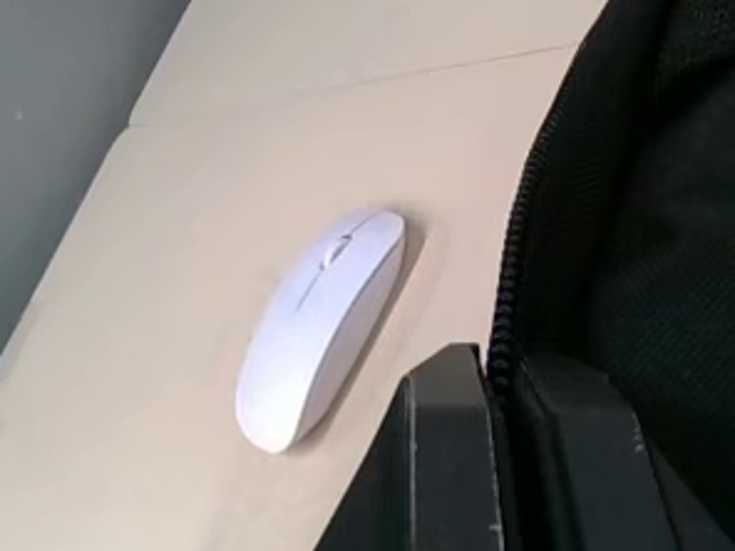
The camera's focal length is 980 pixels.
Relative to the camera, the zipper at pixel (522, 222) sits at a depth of 10.5cm.
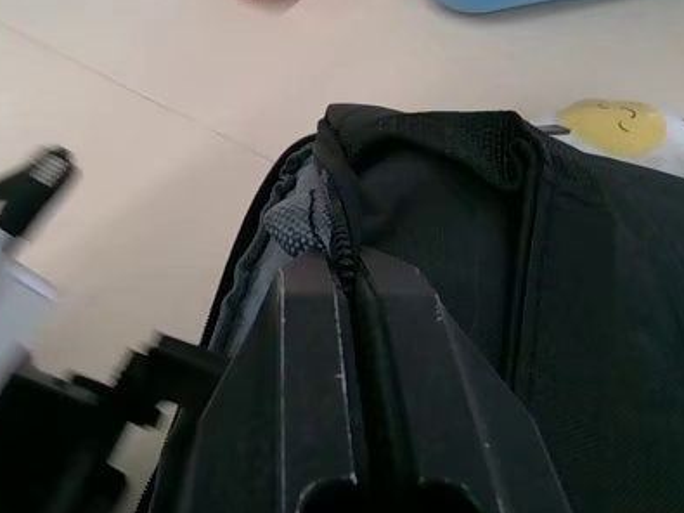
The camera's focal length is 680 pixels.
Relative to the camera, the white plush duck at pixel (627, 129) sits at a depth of 32.6cm.
